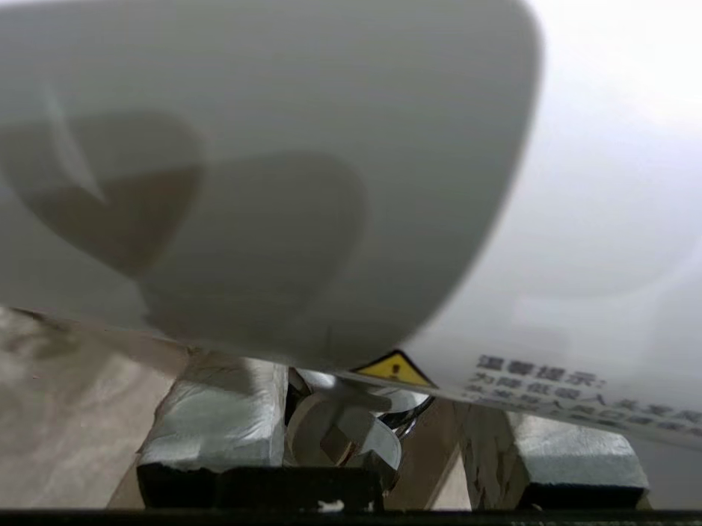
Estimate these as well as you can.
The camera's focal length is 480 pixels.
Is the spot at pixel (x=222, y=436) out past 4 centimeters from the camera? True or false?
true

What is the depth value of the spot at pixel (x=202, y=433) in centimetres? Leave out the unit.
7.7

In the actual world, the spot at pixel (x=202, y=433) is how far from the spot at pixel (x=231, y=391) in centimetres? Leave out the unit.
0.9

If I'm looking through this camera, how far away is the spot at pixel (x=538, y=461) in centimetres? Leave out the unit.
7.7

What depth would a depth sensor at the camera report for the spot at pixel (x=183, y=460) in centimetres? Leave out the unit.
7.4

